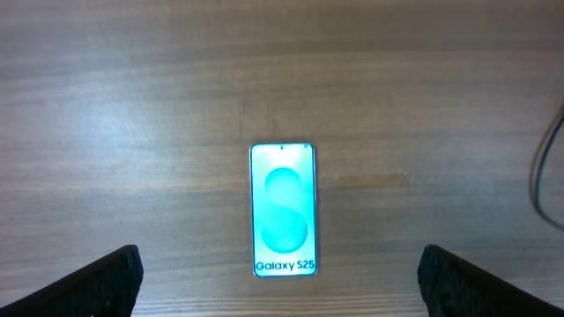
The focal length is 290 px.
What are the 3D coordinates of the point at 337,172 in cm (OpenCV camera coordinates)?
(6.3, 1.5, 32.6)

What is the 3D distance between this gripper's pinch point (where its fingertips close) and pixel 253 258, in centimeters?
24.0

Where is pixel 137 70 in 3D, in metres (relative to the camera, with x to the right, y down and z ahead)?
(-0.161, -0.100, 0.316)

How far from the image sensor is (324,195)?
0.325m

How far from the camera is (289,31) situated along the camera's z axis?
324 mm

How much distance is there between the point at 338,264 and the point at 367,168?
0.114m

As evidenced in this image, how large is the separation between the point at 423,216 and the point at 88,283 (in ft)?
1.105

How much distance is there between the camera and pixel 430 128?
1.085 ft

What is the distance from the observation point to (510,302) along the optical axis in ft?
0.196

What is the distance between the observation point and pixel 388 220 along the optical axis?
12.90 inches

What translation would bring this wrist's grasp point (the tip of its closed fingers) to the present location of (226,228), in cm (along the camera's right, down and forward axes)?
(-6.1, 4.4, 22.4)

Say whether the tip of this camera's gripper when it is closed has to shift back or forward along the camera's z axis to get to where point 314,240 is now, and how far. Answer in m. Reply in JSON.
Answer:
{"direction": "forward", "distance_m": 0.225}

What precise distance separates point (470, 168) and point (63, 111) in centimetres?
46.7

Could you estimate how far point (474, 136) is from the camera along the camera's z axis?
333 millimetres

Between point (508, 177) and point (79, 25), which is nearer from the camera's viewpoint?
point (79, 25)

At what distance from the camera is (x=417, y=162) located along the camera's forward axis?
1.082 ft

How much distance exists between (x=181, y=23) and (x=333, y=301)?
0.359m

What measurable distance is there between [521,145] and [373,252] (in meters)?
0.218

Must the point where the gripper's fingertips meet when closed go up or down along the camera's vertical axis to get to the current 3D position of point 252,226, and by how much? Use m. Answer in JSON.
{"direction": "down", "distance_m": 0.042}

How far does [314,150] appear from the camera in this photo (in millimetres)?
323

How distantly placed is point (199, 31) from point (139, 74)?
82 mm

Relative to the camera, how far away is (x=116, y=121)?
31.5cm

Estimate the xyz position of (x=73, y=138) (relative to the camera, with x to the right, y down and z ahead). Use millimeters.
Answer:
(-231, -23, 312)
